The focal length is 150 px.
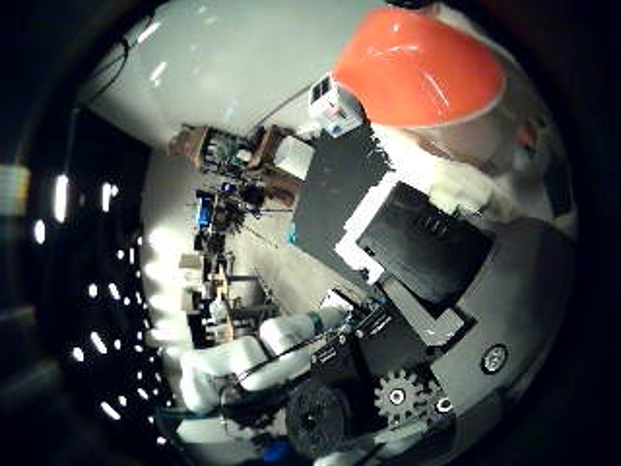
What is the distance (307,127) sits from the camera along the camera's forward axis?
1164 millimetres

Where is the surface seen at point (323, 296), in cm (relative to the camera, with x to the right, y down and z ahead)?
(15.6, 70.4, 148.6)

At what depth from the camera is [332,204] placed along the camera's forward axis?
594mm

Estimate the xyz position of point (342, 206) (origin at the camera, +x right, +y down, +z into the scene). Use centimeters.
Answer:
(13.2, -9.1, 55.6)

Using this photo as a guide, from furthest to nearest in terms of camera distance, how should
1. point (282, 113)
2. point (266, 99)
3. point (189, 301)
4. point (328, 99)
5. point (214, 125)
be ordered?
point (189, 301), point (214, 125), point (282, 113), point (266, 99), point (328, 99)

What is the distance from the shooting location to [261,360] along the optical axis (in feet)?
0.903

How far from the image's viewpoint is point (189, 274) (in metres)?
4.745

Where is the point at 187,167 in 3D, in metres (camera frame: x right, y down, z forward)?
(-4.379, -2.253, 4.066)

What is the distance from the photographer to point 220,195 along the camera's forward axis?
4.235 metres

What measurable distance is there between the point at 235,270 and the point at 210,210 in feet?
7.035

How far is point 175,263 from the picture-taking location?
4.444m

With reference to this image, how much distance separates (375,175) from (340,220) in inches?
8.16

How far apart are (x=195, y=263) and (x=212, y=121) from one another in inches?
201.64

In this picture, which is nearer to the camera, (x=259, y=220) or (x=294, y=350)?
(x=294, y=350)

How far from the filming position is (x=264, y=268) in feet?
8.330

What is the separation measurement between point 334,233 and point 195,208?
5960 mm

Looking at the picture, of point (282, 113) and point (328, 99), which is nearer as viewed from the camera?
point (328, 99)

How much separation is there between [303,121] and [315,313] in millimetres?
1393

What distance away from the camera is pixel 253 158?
1363 mm

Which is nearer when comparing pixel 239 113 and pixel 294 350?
pixel 294 350

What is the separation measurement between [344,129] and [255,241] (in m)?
2.889

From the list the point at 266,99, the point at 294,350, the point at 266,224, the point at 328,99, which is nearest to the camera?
the point at 294,350

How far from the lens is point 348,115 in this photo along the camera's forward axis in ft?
1.573
